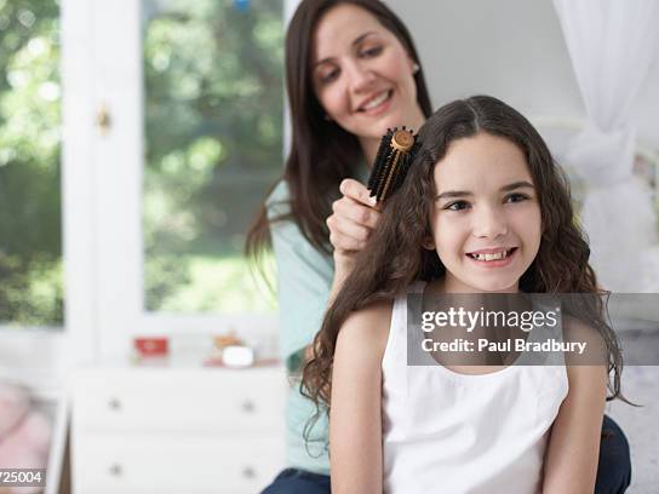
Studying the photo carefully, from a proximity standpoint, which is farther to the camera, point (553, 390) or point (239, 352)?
point (239, 352)

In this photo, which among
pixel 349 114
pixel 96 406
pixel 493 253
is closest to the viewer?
pixel 493 253

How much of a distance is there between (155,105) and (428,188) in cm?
181

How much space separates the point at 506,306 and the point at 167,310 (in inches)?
72.9

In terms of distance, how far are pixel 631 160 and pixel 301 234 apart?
0.53 meters

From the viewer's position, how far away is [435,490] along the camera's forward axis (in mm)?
1004

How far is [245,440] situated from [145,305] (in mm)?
599

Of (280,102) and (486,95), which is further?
(280,102)

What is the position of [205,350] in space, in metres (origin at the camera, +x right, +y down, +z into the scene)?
(-0.36, 0.30, 2.61)

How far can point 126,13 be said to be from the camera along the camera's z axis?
261 centimetres

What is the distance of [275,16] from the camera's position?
2586mm

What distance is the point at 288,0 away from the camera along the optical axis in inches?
95.3

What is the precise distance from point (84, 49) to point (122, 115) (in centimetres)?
22

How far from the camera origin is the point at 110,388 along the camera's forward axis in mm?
2314

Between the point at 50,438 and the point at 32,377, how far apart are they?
291 millimetres

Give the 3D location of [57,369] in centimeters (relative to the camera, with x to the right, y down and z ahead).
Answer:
(-87, 39, 286)

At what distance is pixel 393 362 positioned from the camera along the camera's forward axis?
1.04m

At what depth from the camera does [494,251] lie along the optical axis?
0.96 m

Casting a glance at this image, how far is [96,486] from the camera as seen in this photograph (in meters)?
2.34

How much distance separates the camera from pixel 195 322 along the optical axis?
267 centimetres

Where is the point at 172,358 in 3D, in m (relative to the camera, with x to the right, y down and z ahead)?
(-0.43, 0.31, 2.46)

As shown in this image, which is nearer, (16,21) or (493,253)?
(493,253)

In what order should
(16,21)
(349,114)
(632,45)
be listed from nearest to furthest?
(632,45) → (349,114) → (16,21)
